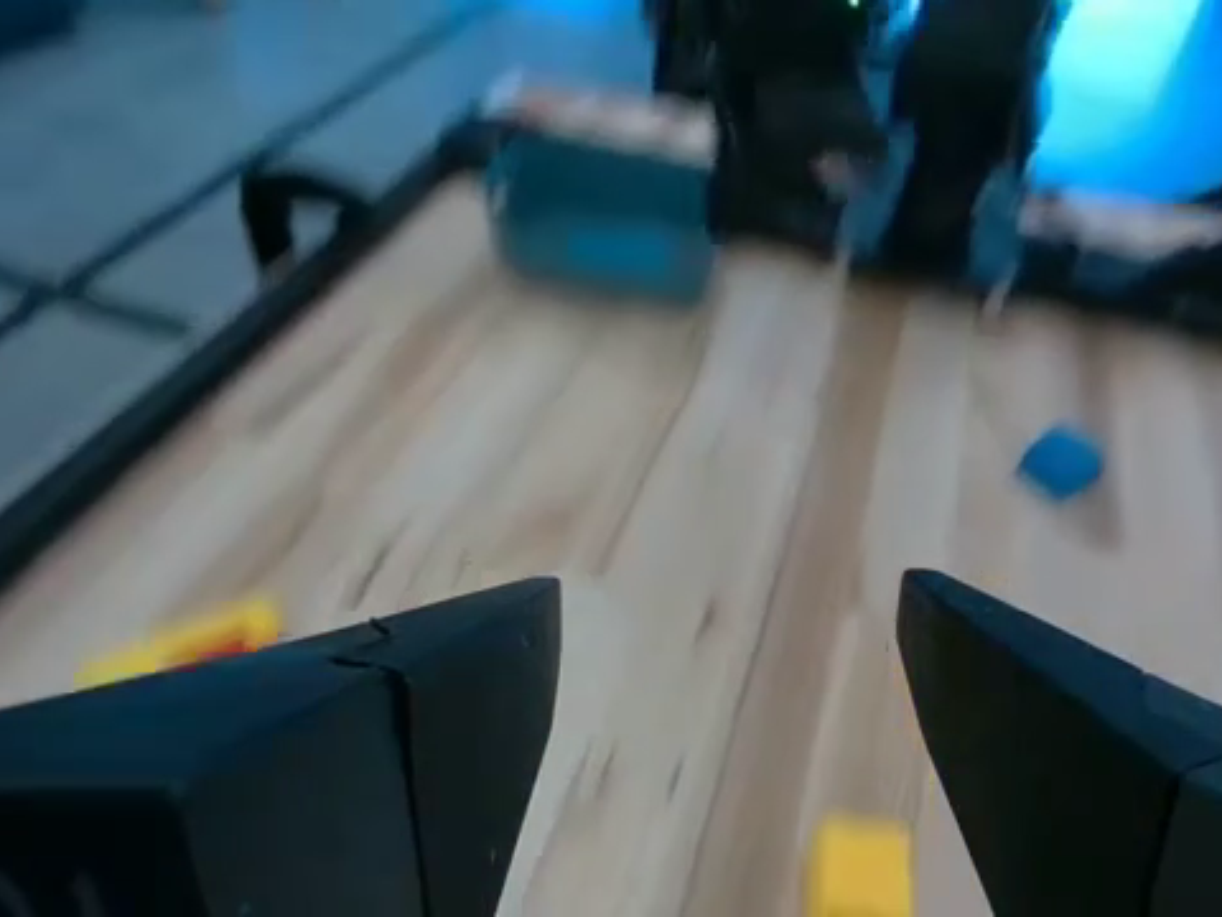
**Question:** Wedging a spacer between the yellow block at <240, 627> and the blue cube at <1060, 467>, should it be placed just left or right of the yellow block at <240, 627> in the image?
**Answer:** Right.

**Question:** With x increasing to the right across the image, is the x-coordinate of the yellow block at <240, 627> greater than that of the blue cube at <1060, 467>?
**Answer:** No.

